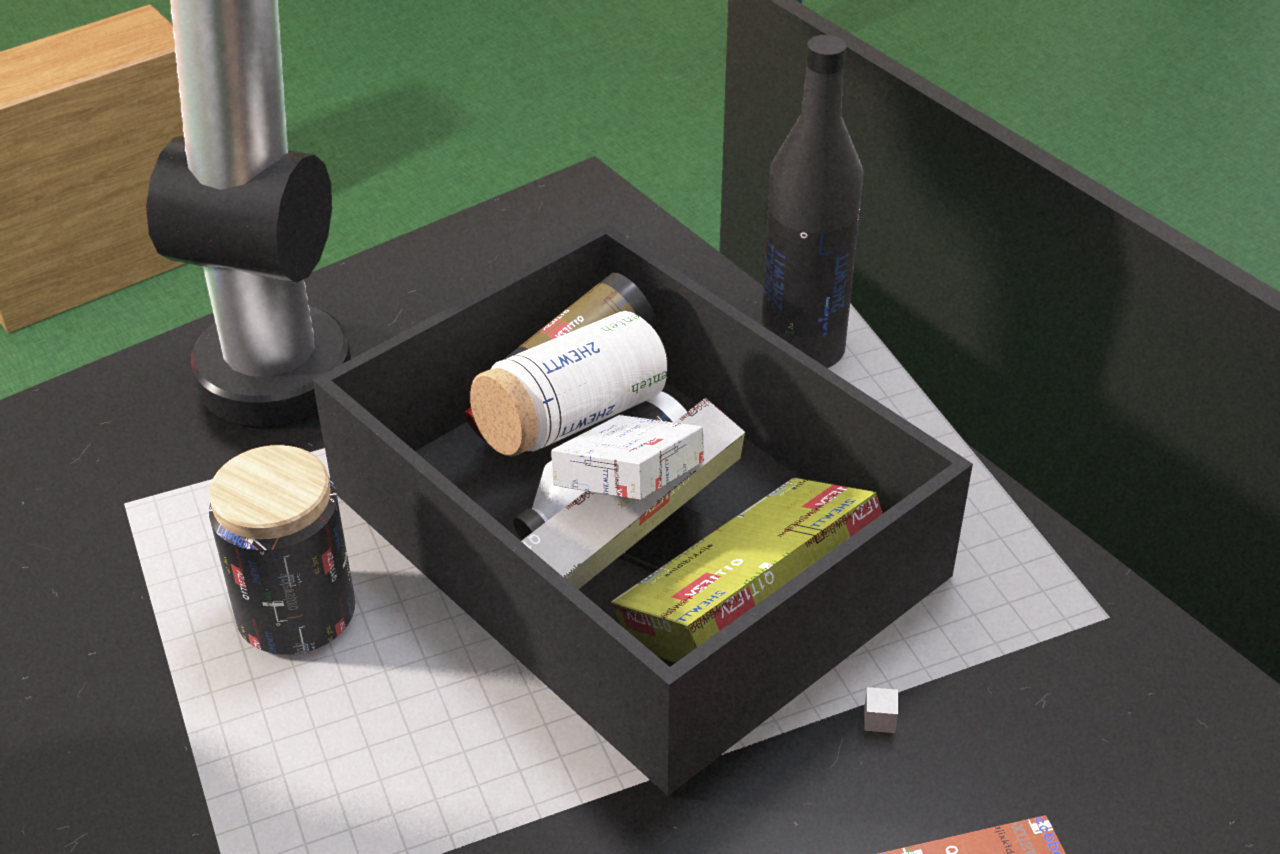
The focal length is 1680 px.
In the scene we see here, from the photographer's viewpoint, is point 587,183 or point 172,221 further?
point 587,183

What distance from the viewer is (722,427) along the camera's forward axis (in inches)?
49.91

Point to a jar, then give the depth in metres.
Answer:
(568, 384), 1.232 metres

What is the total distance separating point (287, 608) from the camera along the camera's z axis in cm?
120.0

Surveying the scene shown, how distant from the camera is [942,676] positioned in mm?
1224

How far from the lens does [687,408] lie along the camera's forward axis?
1.435m

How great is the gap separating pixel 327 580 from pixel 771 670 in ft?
1.060

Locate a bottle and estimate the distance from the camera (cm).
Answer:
(814,216), 136.1 cm

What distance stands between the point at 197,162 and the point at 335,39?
6.420 ft

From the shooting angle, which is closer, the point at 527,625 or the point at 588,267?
the point at 527,625

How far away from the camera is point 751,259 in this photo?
190.4cm

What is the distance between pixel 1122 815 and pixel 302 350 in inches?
29.57

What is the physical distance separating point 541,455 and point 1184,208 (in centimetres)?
171.6

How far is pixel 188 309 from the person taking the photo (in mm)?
2568

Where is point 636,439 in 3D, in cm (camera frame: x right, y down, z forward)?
(-0.3, 0.9, 121.4)

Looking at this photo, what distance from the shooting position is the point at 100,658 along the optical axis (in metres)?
1.240

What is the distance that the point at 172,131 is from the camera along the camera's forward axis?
2501 millimetres

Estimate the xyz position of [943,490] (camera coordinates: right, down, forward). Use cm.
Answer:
(21.7, 4.5, 120.3)

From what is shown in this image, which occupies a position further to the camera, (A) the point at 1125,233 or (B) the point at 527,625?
(A) the point at 1125,233
